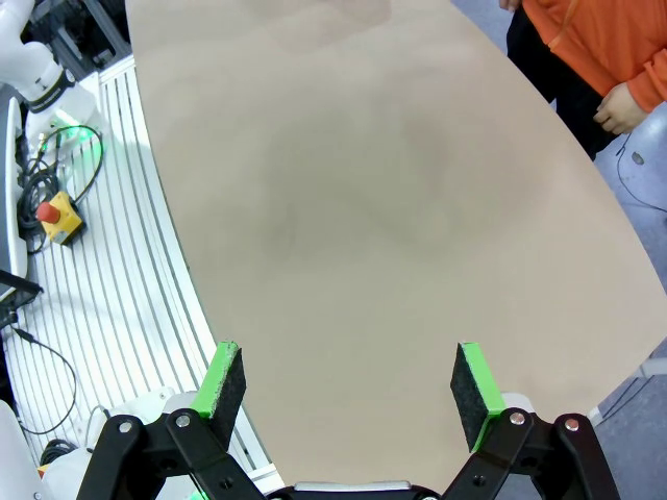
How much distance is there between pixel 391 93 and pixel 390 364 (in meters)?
0.383

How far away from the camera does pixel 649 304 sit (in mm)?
413

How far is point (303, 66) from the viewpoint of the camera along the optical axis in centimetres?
55.2

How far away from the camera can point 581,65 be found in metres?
0.610

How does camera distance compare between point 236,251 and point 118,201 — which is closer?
point 236,251

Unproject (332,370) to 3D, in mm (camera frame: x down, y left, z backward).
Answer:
(129, 2, -421)

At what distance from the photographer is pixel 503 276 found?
440 mm

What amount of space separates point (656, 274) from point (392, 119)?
0.468 meters

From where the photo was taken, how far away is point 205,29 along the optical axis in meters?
0.600

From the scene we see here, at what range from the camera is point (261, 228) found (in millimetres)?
475

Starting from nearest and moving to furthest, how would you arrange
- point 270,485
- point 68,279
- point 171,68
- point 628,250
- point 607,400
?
point 628,250, point 270,485, point 171,68, point 68,279, point 607,400

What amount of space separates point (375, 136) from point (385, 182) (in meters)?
0.073

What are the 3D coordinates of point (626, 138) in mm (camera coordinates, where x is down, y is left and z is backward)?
(-600, -1462, -1428)

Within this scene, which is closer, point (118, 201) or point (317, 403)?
point (317, 403)

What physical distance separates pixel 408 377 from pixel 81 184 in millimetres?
757

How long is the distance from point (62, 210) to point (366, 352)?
0.635 meters

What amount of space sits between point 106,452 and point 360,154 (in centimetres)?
47.2

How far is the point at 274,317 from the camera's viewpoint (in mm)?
442

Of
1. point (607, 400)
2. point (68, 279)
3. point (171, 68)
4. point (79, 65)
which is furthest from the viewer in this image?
point (79, 65)

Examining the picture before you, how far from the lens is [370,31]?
1.868 ft

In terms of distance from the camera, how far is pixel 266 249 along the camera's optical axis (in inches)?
18.37

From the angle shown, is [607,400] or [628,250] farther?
[607,400]

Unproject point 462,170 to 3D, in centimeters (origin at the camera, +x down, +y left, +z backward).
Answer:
(-11.8, -17.1, -48.4)
